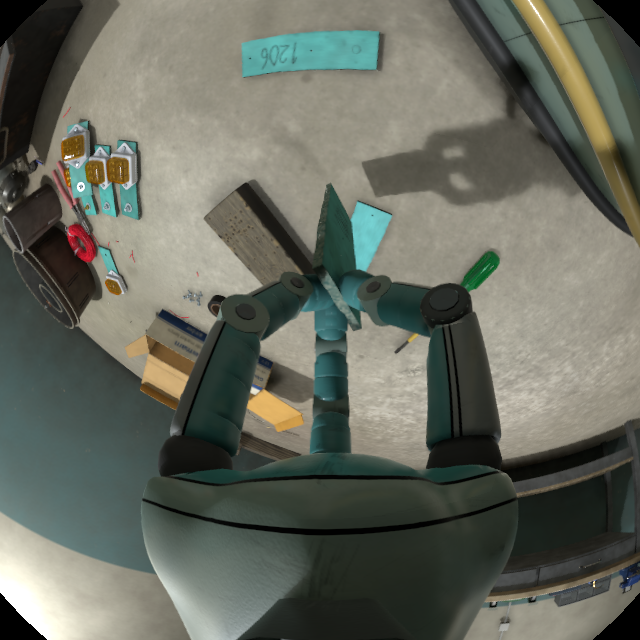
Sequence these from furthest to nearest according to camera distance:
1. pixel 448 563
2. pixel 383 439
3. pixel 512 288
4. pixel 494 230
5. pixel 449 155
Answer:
pixel 383 439
pixel 512 288
pixel 494 230
pixel 449 155
pixel 448 563

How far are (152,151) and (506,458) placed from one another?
1.915 meters

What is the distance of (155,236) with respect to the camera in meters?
0.386

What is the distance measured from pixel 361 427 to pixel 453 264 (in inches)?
28.92

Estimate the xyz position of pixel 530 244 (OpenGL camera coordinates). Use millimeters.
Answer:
(293, 105, -256)

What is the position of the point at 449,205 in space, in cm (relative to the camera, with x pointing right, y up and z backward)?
(15.8, 14.0, -25.9)

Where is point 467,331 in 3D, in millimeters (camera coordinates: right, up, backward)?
(42, -3, -64)

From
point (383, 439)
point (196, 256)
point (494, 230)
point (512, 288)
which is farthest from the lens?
point (383, 439)

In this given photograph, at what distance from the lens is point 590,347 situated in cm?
34.4

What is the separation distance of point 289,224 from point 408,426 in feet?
2.530

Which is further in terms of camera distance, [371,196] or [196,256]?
[196,256]

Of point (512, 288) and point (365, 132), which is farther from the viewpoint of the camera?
point (512, 288)

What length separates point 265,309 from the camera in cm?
8.8

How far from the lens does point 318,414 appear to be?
0.115 m

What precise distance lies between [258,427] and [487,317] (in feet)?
3.828

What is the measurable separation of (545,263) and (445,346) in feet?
1.231

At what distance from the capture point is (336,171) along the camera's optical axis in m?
0.263

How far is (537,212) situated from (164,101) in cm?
51.2

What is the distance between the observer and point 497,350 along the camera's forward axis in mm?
426

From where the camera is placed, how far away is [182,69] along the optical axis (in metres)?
0.168

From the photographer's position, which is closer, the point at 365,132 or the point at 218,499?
the point at 218,499

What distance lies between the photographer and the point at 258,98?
8.01 inches

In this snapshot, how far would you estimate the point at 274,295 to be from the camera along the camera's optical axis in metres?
0.096
